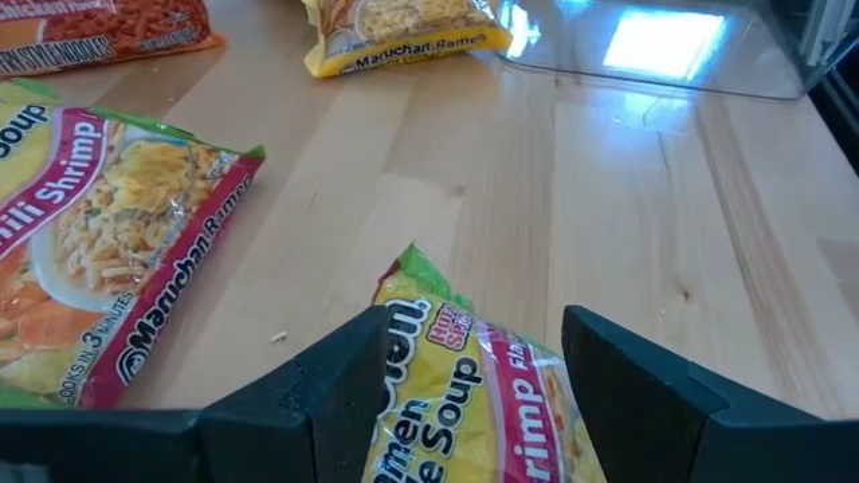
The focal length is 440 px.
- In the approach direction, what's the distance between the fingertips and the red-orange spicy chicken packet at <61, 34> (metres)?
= 0.201
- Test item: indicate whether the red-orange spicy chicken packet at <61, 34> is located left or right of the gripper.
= left
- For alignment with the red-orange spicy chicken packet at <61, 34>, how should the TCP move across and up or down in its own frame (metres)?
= 0.244 to the left, 0.088 up
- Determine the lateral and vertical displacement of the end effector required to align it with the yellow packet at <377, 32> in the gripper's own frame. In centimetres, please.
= 4.7 to the left, 8.9 up
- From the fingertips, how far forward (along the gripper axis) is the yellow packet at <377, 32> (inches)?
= 8.3
